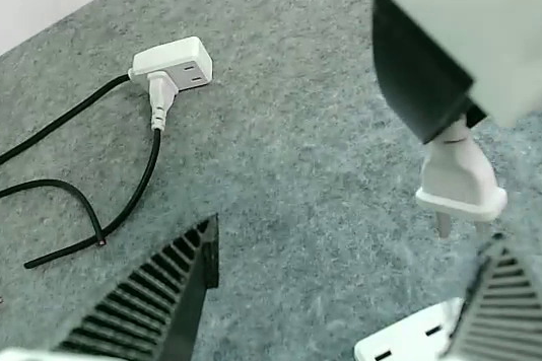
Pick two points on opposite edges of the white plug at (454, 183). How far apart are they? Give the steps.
Real size ≈ 2.2 cm
Opposite edges: (421, 204), (488, 162)
Size in pixels = √((488 - 421)² + (204 - 162)²) = 79 px
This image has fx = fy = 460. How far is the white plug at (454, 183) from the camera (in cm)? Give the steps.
Distance from the camera = focal length · real size / size in pixels = 460 · 2.2 / 79 = 12.8 cm
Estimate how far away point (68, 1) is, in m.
0.41
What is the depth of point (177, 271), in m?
0.11
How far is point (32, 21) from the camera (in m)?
0.41
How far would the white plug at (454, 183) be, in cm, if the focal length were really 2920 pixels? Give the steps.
Distance from the camera = focal length · real size / size in pixels = 2920 · 2.2 / 79 = 81.3 cm
